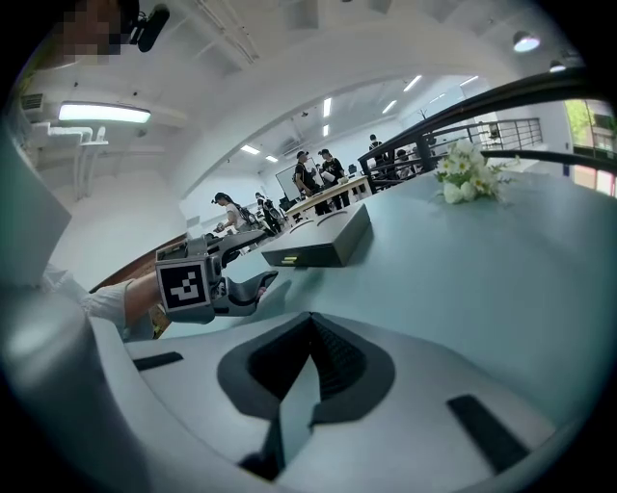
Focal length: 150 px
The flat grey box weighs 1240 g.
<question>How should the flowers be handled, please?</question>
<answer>Gently, without crushing the petals</answer>
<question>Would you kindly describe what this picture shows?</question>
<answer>A fisheye view from a gripper shows a flat grey box and white flowers on a pale tabletop, with a hand-held gripper bearing a black-and-white marker near the box and several people in the bright room behind.</answer>
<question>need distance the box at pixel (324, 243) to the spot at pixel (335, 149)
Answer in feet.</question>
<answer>19.4 feet</answer>
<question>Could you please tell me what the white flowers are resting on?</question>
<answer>The pale blue-green tabletop</answer>
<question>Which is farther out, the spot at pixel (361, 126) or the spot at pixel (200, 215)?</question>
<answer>the spot at pixel (361, 126)</answer>
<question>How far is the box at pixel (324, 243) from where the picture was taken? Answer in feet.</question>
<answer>0.8 feet</answer>
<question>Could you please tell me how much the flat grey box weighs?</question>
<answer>The flat grey box weighs 1240 g.</answer>
